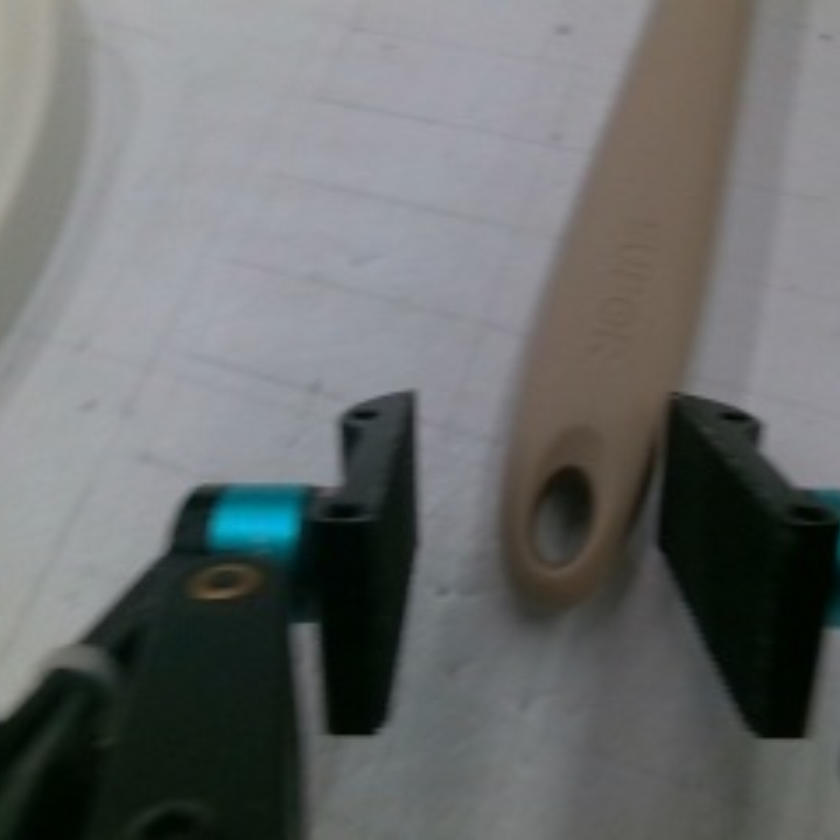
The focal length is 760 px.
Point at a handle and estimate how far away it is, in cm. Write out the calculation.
Location: (621, 306)
Opposite edges: (553, 272), (695, 320)
Size in pixels = √((695 − 553)² + (320 − 272)²) = 150 px
True size ≈ 2.2 cm
Distance from the camera = focal length × true size / size in pixels = 760 × 2.2 / 150 = 11.1 cm
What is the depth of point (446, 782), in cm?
10.4
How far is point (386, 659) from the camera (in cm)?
8.1
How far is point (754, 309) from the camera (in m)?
0.126
